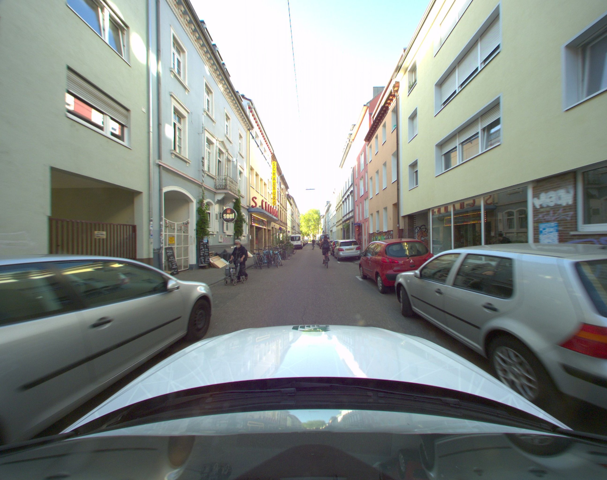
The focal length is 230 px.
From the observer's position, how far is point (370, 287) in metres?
7.32

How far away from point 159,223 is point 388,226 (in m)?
14.0

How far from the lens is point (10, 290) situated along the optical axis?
170cm

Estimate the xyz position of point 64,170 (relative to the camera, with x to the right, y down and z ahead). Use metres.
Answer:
(-6.01, -1.65, 5.61)

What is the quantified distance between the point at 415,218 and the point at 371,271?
26.3 ft

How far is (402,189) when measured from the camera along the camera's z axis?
1409cm

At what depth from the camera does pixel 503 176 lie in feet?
22.0

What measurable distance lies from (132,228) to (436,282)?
9.87 meters

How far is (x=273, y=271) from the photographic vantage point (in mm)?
11410

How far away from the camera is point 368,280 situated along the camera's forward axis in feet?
28.5

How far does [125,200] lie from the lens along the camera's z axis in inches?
334

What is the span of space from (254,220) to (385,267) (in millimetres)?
18895

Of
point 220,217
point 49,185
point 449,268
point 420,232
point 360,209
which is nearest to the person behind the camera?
point 449,268

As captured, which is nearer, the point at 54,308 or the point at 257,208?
the point at 54,308

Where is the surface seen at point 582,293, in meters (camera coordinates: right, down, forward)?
(2.44, 0.48, 2.02)

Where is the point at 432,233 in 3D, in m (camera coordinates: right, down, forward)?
(5.95, -0.26, 10.85)

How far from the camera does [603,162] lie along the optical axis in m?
4.60

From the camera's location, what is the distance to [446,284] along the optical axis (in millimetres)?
3159

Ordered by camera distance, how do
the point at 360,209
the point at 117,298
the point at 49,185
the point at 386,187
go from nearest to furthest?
the point at 117,298
the point at 49,185
the point at 386,187
the point at 360,209

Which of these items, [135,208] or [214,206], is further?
[214,206]

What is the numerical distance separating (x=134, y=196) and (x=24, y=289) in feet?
26.2

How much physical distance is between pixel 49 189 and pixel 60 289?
211 inches

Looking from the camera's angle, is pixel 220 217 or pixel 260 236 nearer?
pixel 220 217
